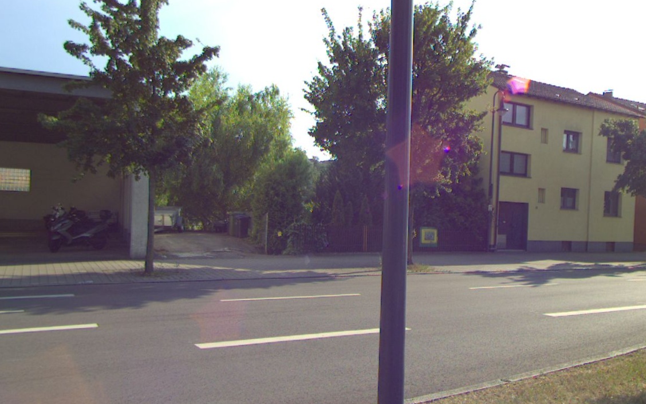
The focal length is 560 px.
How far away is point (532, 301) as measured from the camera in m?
10.4

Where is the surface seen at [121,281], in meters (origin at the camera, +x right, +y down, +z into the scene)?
(-4.42, 1.67, 12.56)

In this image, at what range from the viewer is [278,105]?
30071 millimetres

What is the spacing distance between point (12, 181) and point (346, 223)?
21.8 meters

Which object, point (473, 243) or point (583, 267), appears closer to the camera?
point (583, 267)

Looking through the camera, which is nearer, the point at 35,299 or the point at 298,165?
the point at 35,299

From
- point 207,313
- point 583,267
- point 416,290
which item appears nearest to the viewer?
point 207,313

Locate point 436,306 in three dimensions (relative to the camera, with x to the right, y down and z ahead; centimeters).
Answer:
(198, 174, 965)

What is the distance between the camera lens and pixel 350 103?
16.7 metres

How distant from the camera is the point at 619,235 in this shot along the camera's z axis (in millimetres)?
29883

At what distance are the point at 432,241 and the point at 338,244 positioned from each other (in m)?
4.34

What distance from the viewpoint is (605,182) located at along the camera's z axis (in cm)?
2910

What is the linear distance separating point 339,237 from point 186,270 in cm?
843

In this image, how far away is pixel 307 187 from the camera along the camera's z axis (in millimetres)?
26859

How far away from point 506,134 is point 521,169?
1.85m

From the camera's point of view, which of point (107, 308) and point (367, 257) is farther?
point (367, 257)

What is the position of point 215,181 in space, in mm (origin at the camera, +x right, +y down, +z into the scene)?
(-5050, -922, 27052)

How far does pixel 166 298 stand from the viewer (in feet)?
32.9

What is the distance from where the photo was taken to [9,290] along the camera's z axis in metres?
10.8

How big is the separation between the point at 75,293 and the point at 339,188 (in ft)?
56.2

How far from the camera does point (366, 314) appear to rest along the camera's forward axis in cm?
848

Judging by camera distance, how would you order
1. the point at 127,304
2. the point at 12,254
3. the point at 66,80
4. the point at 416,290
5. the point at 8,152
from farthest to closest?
the point at 8,152 > the point at 12,254 > the point at 66,80 > the point at 416,290 > the point at 127,304

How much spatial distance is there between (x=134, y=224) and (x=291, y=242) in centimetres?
552
